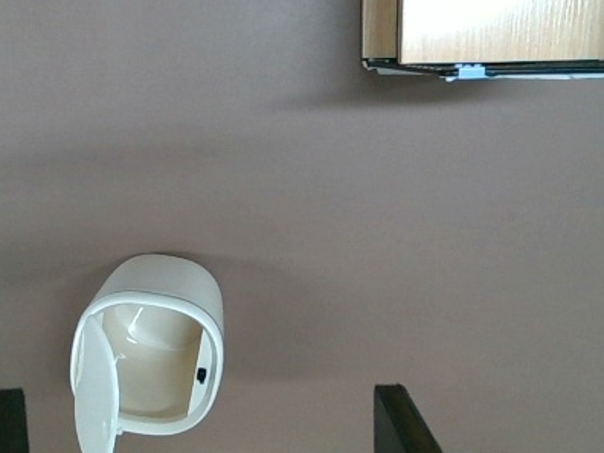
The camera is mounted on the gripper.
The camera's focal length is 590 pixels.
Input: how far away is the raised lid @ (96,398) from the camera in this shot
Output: Its depth is about 18.7 in.
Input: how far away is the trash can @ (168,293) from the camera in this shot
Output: Its depth is about 20.2 in.
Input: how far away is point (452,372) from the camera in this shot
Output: Its depth is about 27.3 in.
